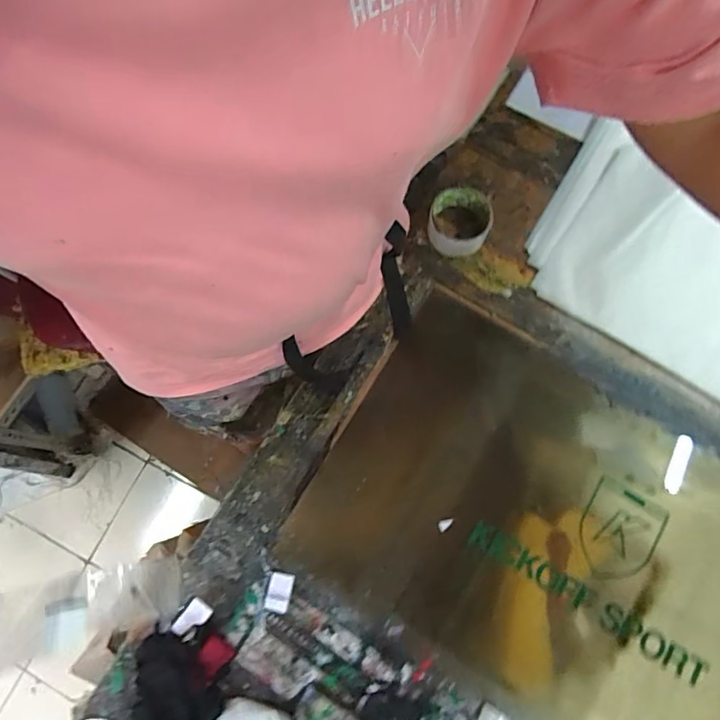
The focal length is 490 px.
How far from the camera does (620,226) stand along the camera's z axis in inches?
26.23

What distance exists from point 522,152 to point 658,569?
59.1cm

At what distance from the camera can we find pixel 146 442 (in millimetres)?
1398

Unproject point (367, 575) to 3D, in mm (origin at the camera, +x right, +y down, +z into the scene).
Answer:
(9, 262, 597)

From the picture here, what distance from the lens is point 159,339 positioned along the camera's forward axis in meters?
0.404

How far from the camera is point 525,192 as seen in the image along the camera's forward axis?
0.712 m

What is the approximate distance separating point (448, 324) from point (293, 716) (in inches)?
36.60

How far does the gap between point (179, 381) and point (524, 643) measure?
90.1 centimetres

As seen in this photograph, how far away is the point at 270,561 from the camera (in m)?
0.599

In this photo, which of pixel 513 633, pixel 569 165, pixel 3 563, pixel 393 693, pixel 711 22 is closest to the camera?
pixel 711 22

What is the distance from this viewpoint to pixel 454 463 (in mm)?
1220

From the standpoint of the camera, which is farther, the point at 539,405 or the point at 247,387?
the point at 539,405

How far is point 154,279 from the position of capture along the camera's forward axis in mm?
296

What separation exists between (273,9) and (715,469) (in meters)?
0.712

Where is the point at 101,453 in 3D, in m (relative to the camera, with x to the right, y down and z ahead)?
(-0.763, 0.274, 1.450)

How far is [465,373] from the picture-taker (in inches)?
49.32

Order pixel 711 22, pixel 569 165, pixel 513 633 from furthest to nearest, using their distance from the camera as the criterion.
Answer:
pixel 513 633 > pixel 569 165 > pixel 711 22

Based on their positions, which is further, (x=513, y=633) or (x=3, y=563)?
(x=3, y=563)

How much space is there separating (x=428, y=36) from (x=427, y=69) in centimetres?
1.6

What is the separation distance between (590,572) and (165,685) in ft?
1.683

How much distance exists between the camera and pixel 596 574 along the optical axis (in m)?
0.597

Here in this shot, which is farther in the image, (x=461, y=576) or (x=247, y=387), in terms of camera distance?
(x=461, y=576)

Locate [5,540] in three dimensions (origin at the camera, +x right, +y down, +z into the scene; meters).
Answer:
(-1.031, 0.525, 1.429)
